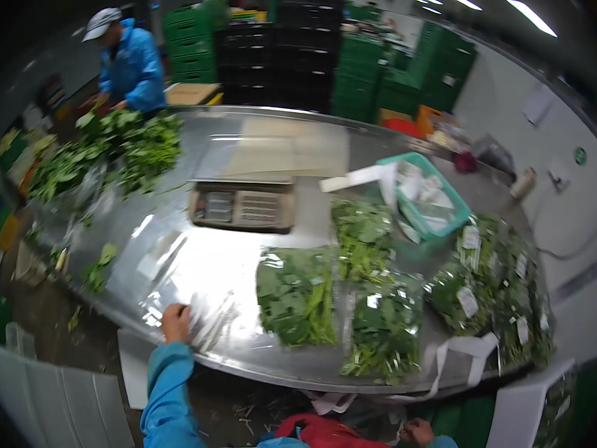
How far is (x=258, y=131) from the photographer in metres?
0.781

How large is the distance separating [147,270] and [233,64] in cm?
204.0

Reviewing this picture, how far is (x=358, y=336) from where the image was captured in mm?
506

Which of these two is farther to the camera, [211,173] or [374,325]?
[211,173]

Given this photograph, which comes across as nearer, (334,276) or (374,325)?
(374,325)

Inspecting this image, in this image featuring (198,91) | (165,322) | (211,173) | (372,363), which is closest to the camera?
(165,322)

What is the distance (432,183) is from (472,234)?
0.833ft

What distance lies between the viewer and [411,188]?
29.98 inches

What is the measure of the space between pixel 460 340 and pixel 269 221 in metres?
0.686

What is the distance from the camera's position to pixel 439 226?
70.6 centimetres

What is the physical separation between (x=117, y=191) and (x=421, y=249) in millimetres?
1226

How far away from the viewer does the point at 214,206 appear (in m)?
0.685

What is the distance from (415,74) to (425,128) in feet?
2.257

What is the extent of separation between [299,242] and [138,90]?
1.163 metres

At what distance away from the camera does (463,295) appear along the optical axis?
1.693 ft

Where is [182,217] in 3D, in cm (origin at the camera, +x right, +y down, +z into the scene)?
(-39.2, -2.3, 70.1)

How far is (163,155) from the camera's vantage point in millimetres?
813

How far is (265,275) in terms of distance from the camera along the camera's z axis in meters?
0.556

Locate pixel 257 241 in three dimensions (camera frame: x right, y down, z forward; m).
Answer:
(-0.122, 0.051, 0.674)

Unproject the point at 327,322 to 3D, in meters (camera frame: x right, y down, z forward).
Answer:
(0.071, 0.241, 0.524)

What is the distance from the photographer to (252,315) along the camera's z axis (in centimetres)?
57.9

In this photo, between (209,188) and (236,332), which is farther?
(209,188)

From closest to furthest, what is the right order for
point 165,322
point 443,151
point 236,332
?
point 165,322
point 236,332
point 443,151
